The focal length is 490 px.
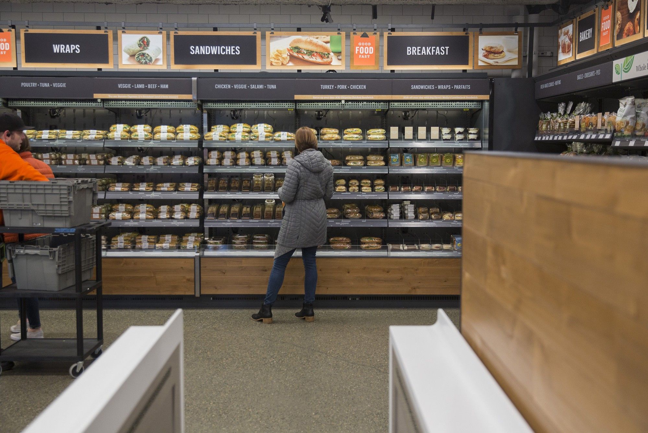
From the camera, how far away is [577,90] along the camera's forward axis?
4367 mm

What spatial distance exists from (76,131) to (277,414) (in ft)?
13.2

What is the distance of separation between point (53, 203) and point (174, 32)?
2512 millimetres

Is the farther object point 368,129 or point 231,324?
point 368,129

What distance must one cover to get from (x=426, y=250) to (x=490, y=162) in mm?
4151

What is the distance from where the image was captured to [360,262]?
5.18 meters

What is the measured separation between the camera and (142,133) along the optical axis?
5312mm

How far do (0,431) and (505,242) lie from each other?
2936 mm

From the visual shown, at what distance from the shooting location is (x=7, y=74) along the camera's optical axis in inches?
202

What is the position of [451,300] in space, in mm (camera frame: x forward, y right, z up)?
(5305, 1370, -909)

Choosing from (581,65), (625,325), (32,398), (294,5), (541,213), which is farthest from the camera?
(294,5)

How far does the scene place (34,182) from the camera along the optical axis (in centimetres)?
341

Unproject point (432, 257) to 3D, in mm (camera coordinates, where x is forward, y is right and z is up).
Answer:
(5203, 1145, -435)

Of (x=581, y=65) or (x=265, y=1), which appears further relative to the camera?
(x=265, y=1)

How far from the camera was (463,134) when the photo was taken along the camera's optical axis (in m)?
5.43

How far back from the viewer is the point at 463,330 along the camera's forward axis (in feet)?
5.31

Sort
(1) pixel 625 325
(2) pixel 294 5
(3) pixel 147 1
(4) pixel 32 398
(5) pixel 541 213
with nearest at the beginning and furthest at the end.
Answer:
(1) pixel 625 325 < (5) pixel 541 213 < (4) pixel 32 398 < (3) pixel 147 1 < (2) pixel 294 5

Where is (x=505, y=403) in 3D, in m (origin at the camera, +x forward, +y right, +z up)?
(0.99, 0.37, -0.38)

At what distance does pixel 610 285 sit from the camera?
0.74 metres

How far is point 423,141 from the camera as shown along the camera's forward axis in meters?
5.25

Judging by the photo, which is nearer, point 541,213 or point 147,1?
point 541,213

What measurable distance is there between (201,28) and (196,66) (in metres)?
1.72

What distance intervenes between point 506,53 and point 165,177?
4056mm
